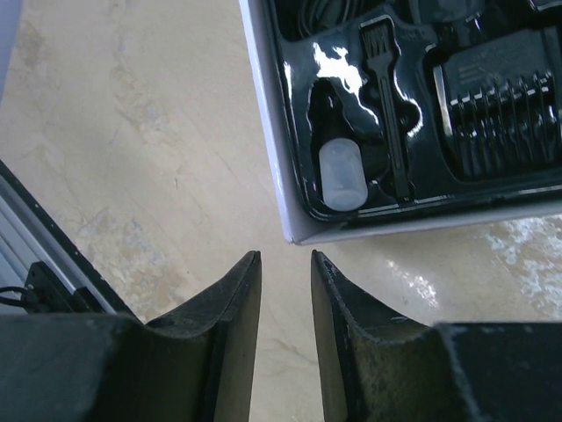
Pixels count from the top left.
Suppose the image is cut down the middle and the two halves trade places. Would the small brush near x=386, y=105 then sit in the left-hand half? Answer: yes
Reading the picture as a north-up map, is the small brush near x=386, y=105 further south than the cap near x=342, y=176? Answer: no
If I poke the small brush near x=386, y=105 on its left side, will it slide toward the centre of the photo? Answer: no
